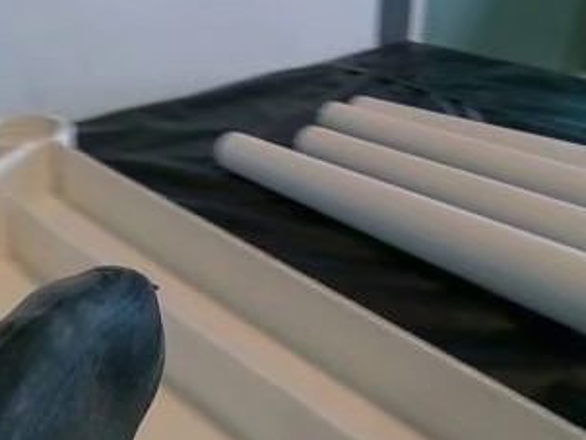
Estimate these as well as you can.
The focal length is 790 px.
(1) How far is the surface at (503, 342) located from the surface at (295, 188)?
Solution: Taking depth into account, the surface at (503, 342) and the surface at (295, 188) are 159mm apart.
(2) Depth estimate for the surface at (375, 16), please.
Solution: The range from the camera to the surface at (375, 16) is 911mm.
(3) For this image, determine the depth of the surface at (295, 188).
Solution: From where the picture was taken, the surface at (295, 188) is about 441mm away.
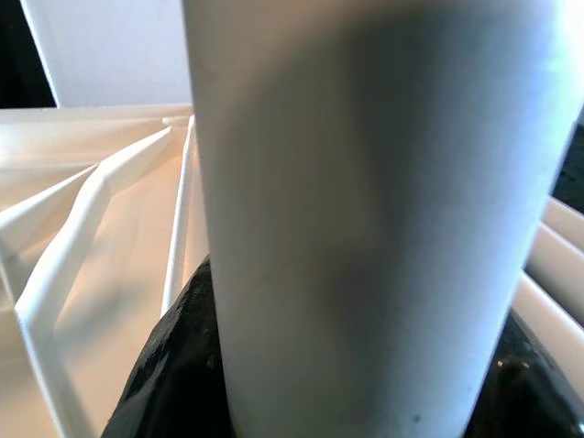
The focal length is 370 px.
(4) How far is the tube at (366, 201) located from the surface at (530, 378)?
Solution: Taking depth into account, the tube at (366, 201) and the surface at (530, 378) are 40mm apart.
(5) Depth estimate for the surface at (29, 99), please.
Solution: The range from the camera to the surface at (29, 99) is 517mm.
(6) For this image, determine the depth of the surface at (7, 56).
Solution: From where the picture was taken, the surface at (7, 56) is about 497mm away.
